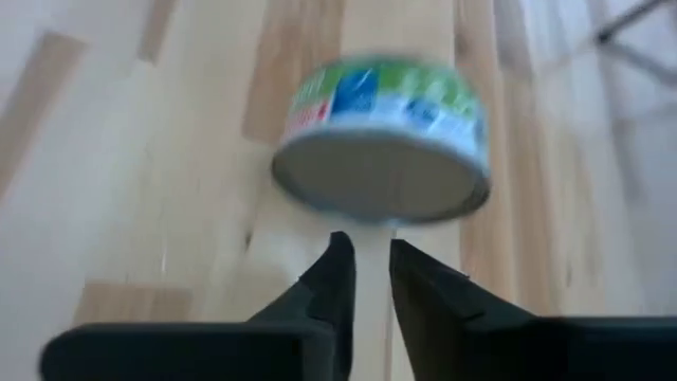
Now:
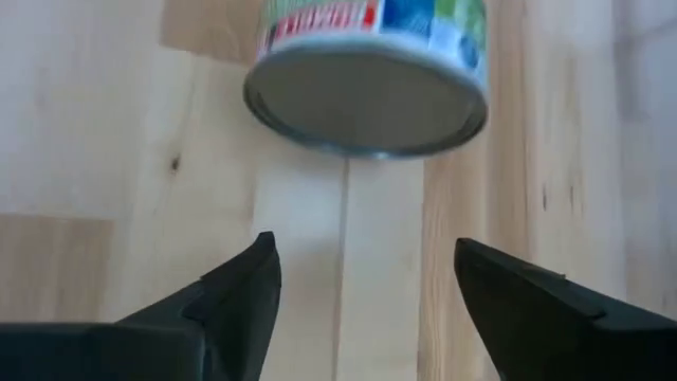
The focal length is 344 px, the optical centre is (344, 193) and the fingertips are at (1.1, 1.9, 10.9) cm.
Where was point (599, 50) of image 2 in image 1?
[598, 133]
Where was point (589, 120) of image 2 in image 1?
[599, 198]
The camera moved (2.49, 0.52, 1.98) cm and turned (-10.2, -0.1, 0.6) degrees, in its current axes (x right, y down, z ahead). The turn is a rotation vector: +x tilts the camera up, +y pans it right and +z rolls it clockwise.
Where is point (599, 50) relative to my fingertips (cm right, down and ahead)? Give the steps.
In image 1: (598, 133)
Lens distortion: small, but the point shifts too little to triangulate reliably
Estimated depth ≈ 25.8 cm
Right of the camera ≈ 19.4 cm
Down from the camera ≈ -11.0 cm
Offset = (right, down, depth) - fingertips = (19.4, -11.0, 25.8) - (1.1, 1.9, 10.9) = (18.3, -12.9, 14.9) cm
Would closing now pinch that exact spot? no
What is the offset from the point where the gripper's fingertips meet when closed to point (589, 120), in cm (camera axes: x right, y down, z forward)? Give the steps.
In image 1: (599, 198)
Lens distortion: small
Without the rotation = (599, 198) rotated by (10.2, 0.1, -0.6) degrees = (603, 133)
Disparity in x = 603 - 589 = 14 px
Pixels from centre = 603 - 344 = 259 px
Depth = (focal length · move right - pixels from centre · move ahead) / disparity = (344 · 2.49 - 259 · 1.98) / 14 = (856.56 - 512.82) / 14 = 343.74 / 14 = 24.6 cm
Right of the camera ≈ 17.8 cm
Down from the camera ≈ -5.4 cm
Offset = (right, down, depth) - fingertips = (17.8, -5.4, 24.6) - (1.1, 1.9, 10.9) = (16.7, -7.3, 13.7) cm
Would closing now pinch that exact spot? no
